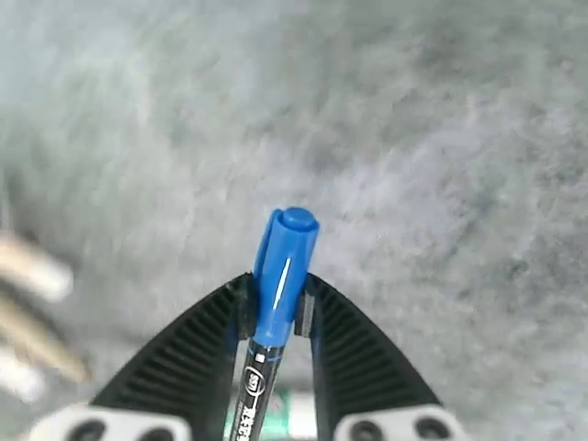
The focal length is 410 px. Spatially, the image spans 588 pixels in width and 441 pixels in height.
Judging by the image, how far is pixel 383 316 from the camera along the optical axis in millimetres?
189

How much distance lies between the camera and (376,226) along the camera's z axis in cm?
16.6

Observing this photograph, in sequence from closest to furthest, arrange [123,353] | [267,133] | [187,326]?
[187,326] < [267,133] < [123,353]

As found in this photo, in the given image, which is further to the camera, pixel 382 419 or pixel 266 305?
pixel 266 305

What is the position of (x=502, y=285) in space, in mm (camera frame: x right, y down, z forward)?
(87, 28, 180)

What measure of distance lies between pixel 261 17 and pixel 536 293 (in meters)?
0.158

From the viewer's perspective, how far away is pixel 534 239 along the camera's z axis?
6.63 inches

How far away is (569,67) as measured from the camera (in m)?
0.136

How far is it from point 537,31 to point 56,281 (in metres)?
0.201

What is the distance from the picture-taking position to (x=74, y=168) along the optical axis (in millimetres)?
154

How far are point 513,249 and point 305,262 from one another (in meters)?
0.099

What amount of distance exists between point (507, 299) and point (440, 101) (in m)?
0.097

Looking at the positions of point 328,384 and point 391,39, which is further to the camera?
point 391,39

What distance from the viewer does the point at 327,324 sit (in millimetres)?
110

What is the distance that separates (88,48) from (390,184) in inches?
4.42

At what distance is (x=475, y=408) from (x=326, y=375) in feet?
0.553

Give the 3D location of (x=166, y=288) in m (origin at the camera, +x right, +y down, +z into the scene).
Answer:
(-0.059, 0.029, 0.181)

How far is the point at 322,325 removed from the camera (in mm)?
110

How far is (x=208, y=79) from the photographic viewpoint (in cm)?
13.8

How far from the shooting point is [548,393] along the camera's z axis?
21.5 cm

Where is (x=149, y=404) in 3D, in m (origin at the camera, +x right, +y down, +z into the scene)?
(-0.029, 0.035, 0.080)

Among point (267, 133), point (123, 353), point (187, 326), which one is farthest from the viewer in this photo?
point (123, 353)

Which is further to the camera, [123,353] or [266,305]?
[123,353]
